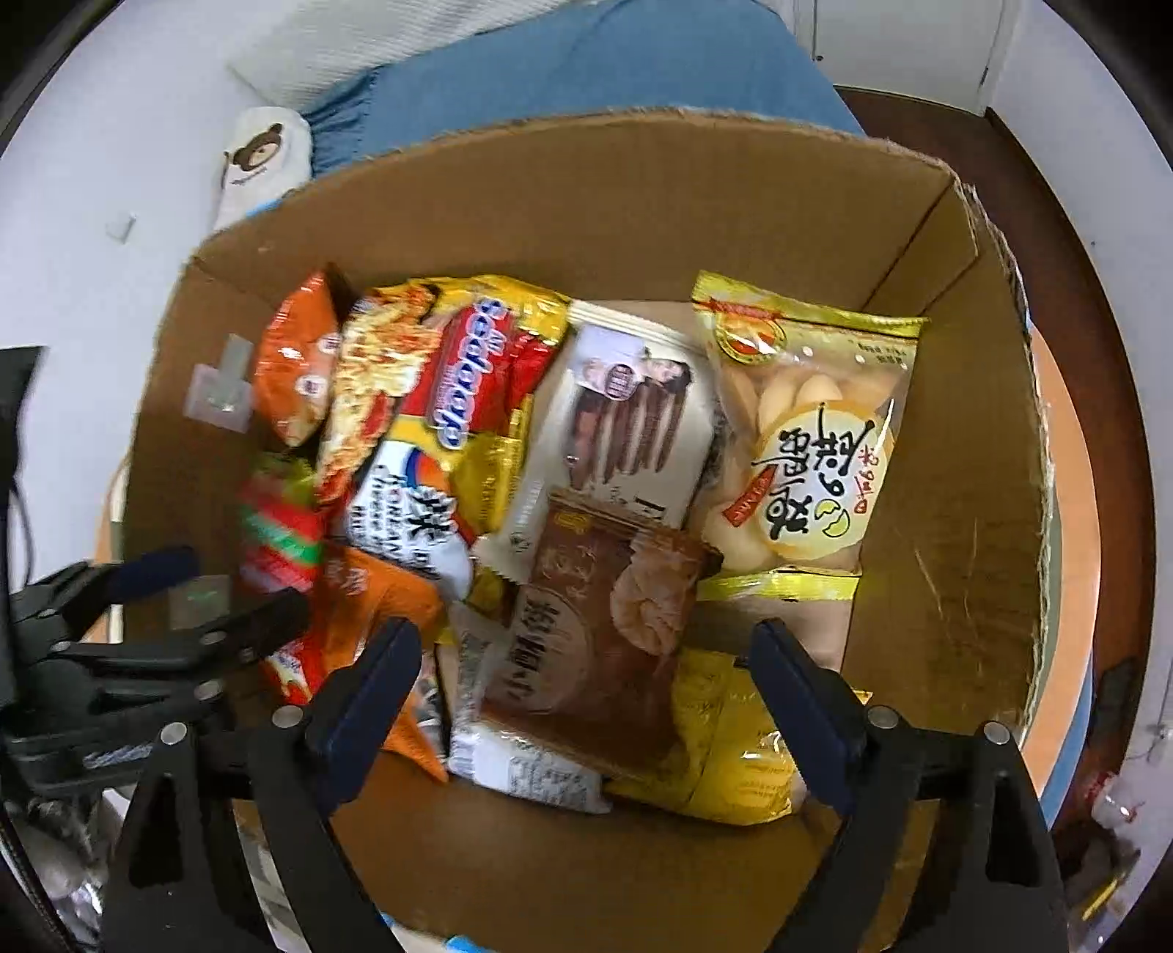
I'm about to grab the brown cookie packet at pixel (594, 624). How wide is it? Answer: approx. 5.7 cm
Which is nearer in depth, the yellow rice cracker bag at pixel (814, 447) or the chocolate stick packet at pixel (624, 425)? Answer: the yellow rice cracker bag
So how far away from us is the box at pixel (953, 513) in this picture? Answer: approx. 10.6 cm
